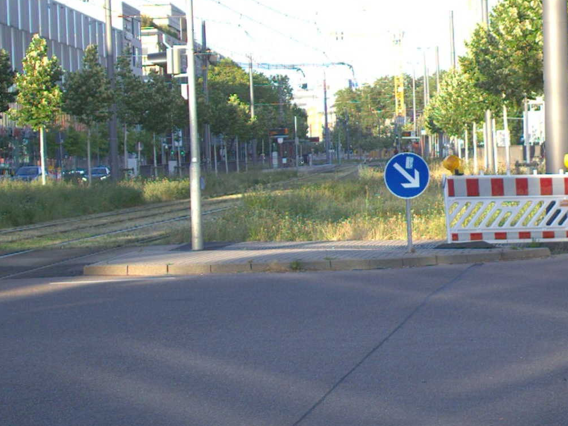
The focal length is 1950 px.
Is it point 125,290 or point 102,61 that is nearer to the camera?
point 125,290

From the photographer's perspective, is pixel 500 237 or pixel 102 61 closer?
pixel 500 237

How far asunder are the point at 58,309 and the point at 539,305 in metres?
4.67

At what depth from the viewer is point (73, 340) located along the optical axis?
15855 millimetres

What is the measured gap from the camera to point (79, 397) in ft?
40.0

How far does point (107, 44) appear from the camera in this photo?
73.6 metres

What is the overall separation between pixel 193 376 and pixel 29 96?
41.9 m

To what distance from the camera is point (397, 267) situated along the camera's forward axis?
24.5 meters

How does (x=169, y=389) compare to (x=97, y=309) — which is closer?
(x=169, y=389)

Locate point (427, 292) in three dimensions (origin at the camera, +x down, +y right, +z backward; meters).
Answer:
(0.83, 1.52, -20.57)

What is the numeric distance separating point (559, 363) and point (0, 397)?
154 inches

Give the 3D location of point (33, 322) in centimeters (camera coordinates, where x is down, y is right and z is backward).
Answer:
(98, -226, -1770)

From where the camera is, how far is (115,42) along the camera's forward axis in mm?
73885

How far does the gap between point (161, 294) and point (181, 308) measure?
5.17 feet

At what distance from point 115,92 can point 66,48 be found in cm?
917

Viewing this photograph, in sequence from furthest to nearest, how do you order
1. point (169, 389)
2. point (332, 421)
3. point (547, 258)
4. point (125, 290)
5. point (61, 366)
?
point (547, 258)
point (125, 290)
point (61, 366)
point (169, 389)
point (332, 421)

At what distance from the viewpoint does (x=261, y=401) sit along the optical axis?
11835 millimetres

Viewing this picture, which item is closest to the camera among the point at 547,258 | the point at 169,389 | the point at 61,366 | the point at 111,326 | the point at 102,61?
the point at 169,389

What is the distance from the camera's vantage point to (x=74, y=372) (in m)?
13.6

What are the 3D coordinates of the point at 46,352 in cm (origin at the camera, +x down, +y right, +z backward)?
(105, -180, -1486)

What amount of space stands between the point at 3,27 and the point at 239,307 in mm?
36423

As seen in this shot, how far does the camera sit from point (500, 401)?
11616 mm

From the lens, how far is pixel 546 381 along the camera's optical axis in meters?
12.5
